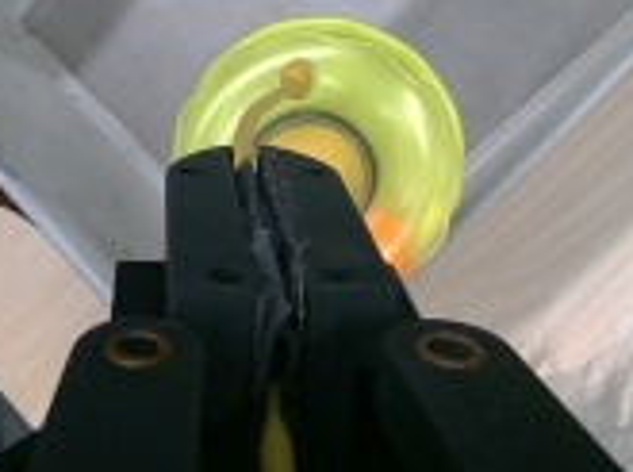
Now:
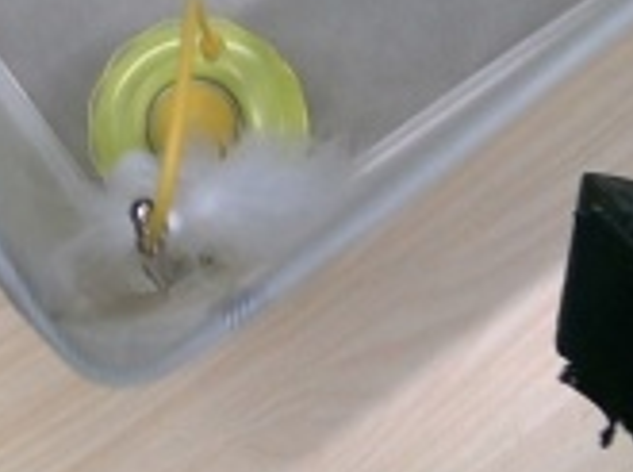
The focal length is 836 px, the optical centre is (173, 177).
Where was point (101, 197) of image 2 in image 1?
hidden
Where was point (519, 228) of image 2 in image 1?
[567, 230]
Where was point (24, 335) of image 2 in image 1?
hidden
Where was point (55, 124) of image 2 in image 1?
hidden
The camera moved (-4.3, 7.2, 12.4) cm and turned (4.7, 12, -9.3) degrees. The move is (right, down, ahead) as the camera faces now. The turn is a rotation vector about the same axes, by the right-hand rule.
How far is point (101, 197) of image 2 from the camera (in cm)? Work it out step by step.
Match in image 1: hidden, so can't triangulate
Depth: about 36.7 cm
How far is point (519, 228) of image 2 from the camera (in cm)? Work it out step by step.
Match in image 1: (567, 230)
Lens distortion: small
Without the rotation = (567, 230) rotated by (-4.7, -12, 9.3) degrees = (355, 339)
Parallax in x = 355 - 519 = -164 px
Pixels from centre = 355 - 173 = 182 px
Depth = (focal length * move right - pixels from centre * move ahead) / parallax = (836 * (-4.3) - 182 * 12.4) / (-164) = (-3594.8 - 2256.8) / (-164) = -5851.6 / (-164) = 35.7 cm
